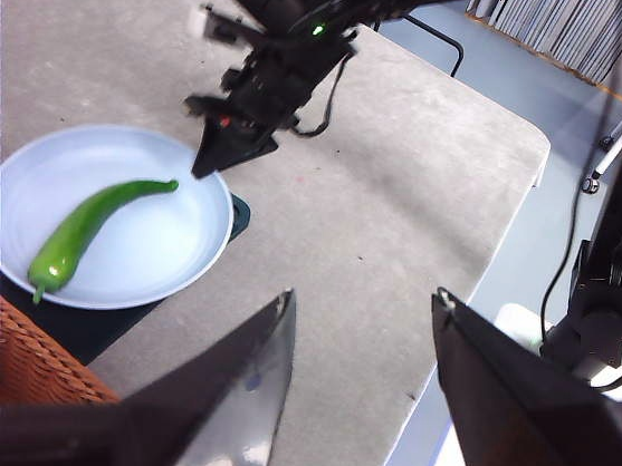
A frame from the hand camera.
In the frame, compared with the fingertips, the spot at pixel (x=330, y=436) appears lower.
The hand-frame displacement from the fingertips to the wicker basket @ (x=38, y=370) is 22.5 centimeters left, 15.9 centimeters down and 17.2 centimeters forward.
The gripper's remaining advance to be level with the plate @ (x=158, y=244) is 34.1 centimeters.
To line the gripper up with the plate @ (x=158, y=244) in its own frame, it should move 20.5 centimeters left and 14.2 centimeters down.
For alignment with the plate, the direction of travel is left.
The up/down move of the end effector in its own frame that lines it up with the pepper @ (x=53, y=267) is 12.3 centimeters down.
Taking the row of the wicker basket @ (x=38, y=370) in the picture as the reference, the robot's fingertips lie above it.
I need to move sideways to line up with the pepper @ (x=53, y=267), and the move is 25.5 centimeters left.
